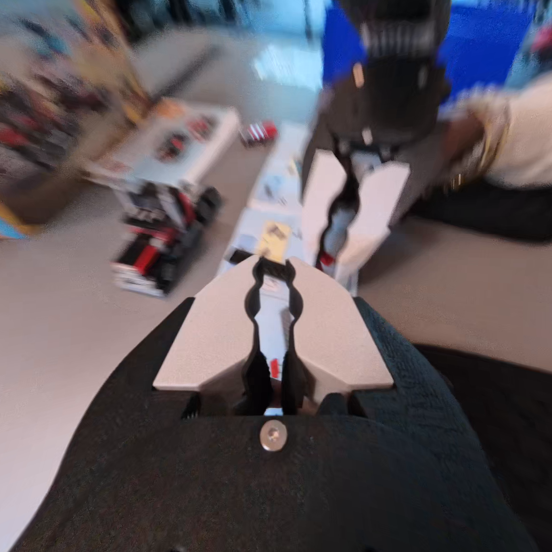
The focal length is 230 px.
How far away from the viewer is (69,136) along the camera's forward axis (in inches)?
9.88

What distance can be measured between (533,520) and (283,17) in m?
4.774

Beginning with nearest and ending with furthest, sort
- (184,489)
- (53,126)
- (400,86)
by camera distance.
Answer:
1. (184,489)
2. (400,86)
3. (53,126)

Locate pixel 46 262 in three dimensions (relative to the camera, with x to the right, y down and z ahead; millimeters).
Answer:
(-217, -13, 219)

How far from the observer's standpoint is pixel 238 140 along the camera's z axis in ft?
1.109

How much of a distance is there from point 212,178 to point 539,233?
36.2 centimetres

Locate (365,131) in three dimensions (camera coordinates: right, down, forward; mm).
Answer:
(62, -100, 160)

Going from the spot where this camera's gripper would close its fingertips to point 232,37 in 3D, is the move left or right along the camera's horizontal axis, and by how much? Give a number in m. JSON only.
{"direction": "left", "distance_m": 0.110}

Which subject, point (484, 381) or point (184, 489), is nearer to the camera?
point (184, 489)

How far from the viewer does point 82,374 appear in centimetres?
16.9

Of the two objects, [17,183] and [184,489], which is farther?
[17,183]

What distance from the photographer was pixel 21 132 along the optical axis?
0.212 metres

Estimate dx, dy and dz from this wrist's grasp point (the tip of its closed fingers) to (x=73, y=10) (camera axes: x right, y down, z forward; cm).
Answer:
(-20.0, -25.4, 8.6)

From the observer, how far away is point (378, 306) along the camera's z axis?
0.203m

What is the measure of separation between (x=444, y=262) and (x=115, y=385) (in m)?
0.272

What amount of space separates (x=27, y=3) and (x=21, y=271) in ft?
0.753

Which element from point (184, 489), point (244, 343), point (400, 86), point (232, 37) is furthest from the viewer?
point (232, 37)

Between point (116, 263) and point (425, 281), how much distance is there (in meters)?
0.266

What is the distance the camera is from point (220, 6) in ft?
10.003

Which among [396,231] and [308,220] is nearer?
[308,220]

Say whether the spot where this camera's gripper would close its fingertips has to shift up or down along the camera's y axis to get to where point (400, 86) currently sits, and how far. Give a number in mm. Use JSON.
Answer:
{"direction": "up", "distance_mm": 113}

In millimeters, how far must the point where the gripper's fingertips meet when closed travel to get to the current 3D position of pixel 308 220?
61

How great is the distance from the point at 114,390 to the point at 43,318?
0.197 m

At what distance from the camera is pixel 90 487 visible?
4.3 centimetres

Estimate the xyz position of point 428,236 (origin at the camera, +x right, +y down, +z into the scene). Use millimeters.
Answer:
(164, -42, 248)

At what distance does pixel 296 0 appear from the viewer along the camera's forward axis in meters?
3.566

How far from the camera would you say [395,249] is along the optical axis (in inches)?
9.34
